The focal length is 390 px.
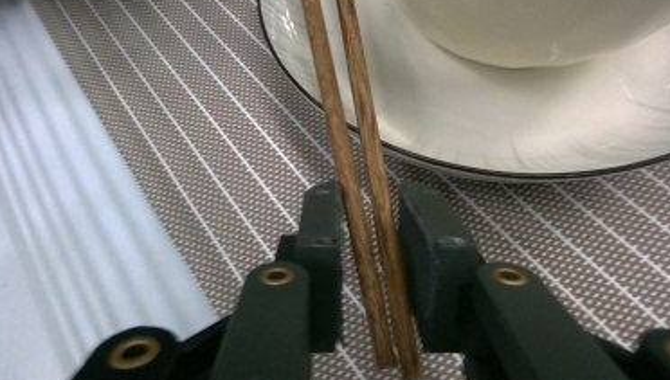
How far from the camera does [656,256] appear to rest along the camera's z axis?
0.388 feet

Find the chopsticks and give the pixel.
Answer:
[344, 157]

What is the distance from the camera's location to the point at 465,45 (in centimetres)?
12.5

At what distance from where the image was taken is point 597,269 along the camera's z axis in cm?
11.9

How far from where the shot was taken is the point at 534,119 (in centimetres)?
13.5

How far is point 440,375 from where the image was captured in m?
0.112

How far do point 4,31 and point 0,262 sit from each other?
133 mm

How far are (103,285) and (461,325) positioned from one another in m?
0.124

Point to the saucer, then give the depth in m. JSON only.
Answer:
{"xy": [497, 128], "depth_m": 0.135}

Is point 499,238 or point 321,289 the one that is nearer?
point 321,289

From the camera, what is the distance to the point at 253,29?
0.183 meters

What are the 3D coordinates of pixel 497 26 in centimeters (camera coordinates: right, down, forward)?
(4.5, -4.5, 10.7)

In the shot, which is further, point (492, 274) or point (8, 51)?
point (8, 51)

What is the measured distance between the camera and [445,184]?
5.43 inches

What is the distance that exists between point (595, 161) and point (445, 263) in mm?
72

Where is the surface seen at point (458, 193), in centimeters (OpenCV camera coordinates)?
(4.3, 0.1, 13.6)

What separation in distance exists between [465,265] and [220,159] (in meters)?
0.110

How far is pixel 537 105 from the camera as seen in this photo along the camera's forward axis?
13.8 centimetres
